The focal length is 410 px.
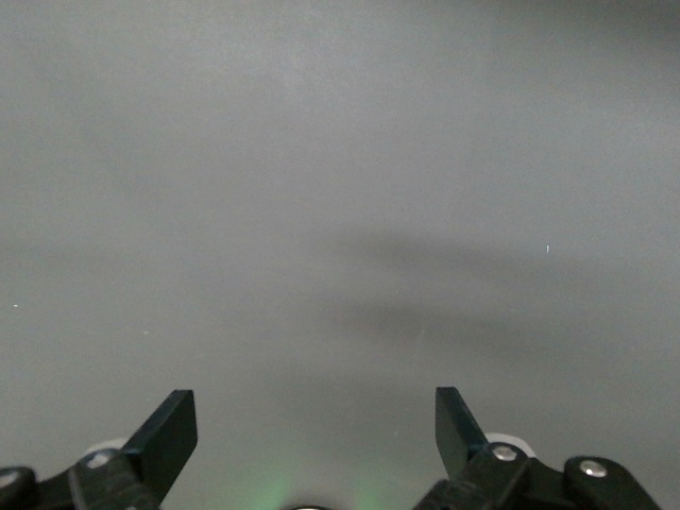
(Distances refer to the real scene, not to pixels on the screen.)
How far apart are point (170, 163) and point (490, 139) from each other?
0.389m

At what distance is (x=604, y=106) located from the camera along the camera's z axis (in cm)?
46.3

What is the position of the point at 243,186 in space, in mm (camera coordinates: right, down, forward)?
(-124, -91, 514)

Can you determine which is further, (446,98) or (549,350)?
(549,350)

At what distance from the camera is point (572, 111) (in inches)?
18.36

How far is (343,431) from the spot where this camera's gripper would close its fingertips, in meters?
0.490

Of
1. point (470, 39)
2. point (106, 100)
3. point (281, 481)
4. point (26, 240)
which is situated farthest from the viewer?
point (281, 481)

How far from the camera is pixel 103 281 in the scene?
56.4cm

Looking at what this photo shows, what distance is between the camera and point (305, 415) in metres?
0.609

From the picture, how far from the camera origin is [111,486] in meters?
0.093

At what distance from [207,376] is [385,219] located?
34.5 centimetres

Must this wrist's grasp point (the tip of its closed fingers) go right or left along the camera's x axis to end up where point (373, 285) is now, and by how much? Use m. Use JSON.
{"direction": "right", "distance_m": 0.050}

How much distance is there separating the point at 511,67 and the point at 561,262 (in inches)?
9.62

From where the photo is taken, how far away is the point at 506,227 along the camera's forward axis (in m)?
0.510

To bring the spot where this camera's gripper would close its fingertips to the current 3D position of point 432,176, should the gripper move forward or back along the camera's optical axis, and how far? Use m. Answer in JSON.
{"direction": "forward", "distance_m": 0.333}

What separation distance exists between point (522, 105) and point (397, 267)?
0.782ft

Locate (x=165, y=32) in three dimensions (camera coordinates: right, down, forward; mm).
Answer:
(-204, -260, 467)

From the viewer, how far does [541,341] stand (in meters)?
0.552

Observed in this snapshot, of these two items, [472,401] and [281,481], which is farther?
[281,481]

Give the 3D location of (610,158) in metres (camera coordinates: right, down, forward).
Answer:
(0.314, -0.118, 0.479)

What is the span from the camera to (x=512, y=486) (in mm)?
93

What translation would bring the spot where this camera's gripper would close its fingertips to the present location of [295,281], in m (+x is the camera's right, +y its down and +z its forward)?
(-0.053, -0.034, 0.383)

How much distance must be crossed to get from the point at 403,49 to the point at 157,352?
1.694 ft

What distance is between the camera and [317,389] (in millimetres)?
595

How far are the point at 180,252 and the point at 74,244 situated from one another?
0.146m

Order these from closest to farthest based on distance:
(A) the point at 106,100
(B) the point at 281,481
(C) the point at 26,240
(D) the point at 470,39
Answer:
1. (D) the point at 470,39
2. (A) the point at 106,100
3. (C) the point at 26,240
4. (B) the point at 281,481

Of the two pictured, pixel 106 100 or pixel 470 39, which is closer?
pixel 470 39
